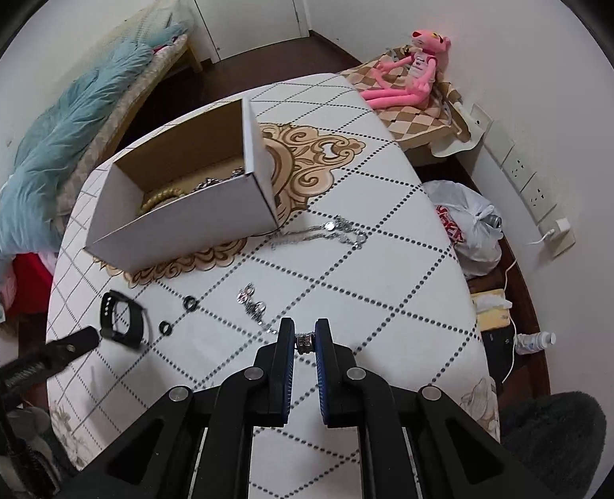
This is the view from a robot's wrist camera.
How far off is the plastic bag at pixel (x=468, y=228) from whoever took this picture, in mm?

450 millimeters

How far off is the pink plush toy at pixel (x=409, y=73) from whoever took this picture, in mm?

555 millimeters

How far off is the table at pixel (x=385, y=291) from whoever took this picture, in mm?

172 millimeters

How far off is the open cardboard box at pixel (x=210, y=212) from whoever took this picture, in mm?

169 millimeters

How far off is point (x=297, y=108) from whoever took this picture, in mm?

291 millimeters

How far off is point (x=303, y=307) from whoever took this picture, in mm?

176 millimeters

